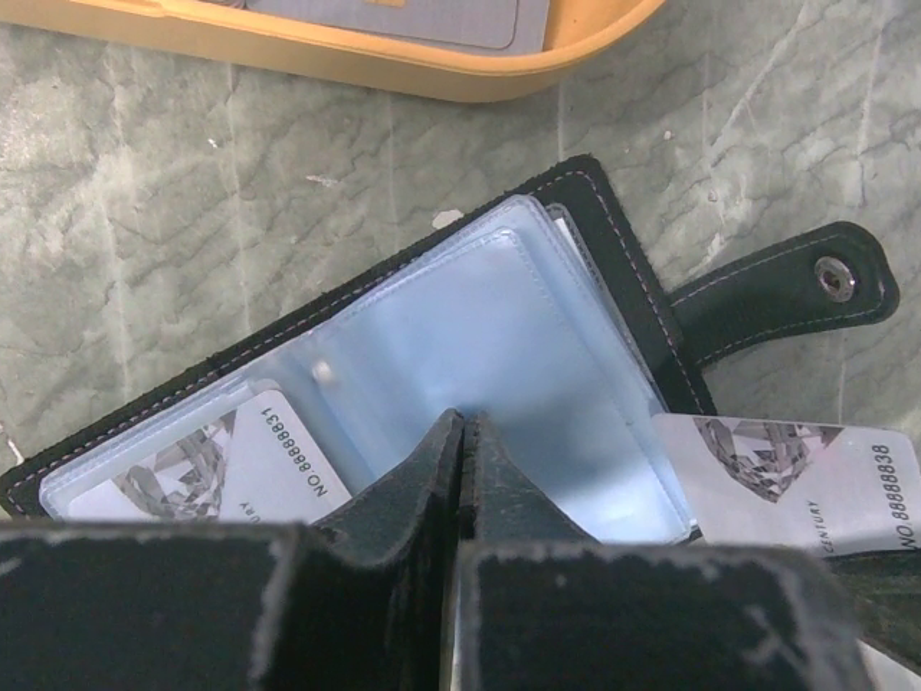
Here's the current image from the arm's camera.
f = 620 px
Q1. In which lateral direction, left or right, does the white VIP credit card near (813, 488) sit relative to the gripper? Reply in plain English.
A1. Right, judging by the image.

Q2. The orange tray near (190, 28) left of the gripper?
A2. yes

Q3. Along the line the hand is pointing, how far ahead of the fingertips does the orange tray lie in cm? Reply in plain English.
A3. 3.2 cm forward.

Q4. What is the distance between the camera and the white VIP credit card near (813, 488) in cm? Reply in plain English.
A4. It's 12.3 cm away.

